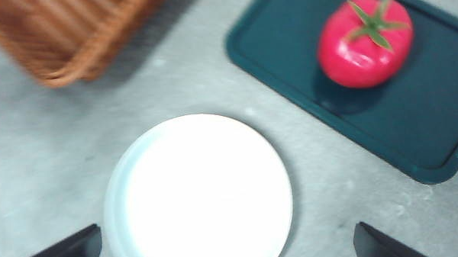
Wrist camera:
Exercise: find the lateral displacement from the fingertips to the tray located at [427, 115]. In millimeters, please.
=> 193 mm to the right
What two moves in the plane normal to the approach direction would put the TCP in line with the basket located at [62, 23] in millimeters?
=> 205 mm to the left / 65 mm up
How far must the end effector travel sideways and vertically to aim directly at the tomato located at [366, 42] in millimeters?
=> 116 mm to the right / 53 mm up
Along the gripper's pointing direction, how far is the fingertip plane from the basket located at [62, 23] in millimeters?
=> 354 mm
